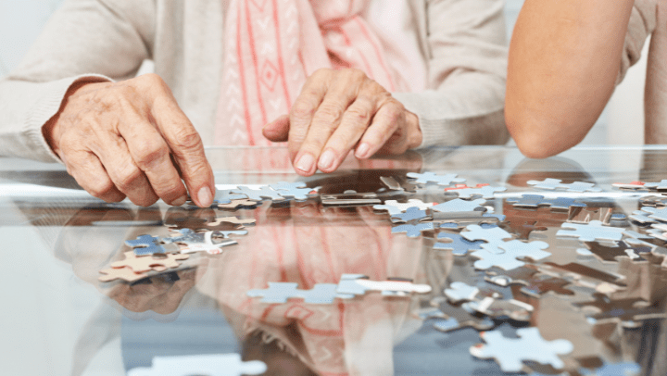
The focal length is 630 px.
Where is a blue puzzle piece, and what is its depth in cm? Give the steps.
Pixel: (457, 244)
Endpoints: (436, 243), (480, 247)
Size in pixels = sqrt((480 - 436)^2 + (247 - 243)^2) = 44 px
Actual size: about 2.5 cm
Distance from the camera = focal length * actual size / size in pixels = 630 * 2.5 / 44 = 35.8 cm
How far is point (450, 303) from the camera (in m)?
0.30
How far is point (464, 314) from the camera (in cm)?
28.8
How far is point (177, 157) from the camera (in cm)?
46.4
